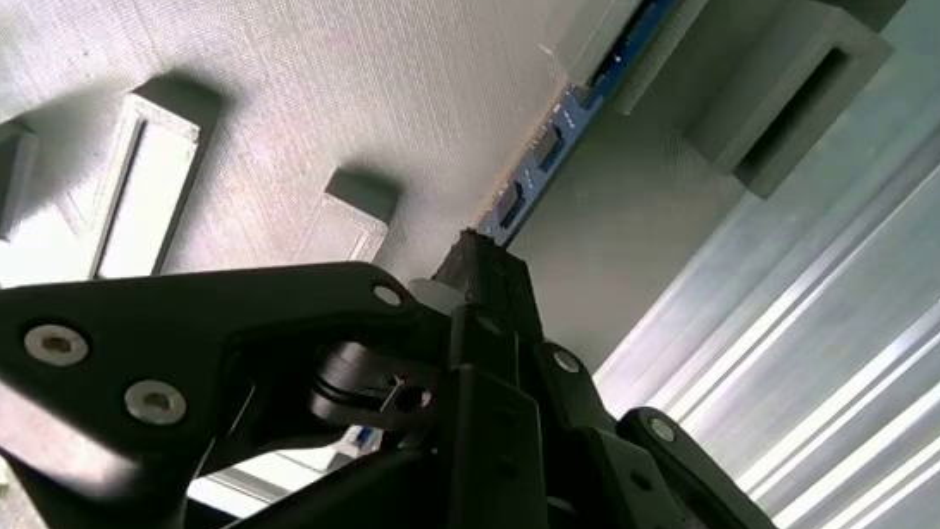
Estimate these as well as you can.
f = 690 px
the grey holder block located at (x=813, y=56) - width - 0.02 m.
lens-to-grey holder block located at (x=813, y=56) distance - 0.13 m.
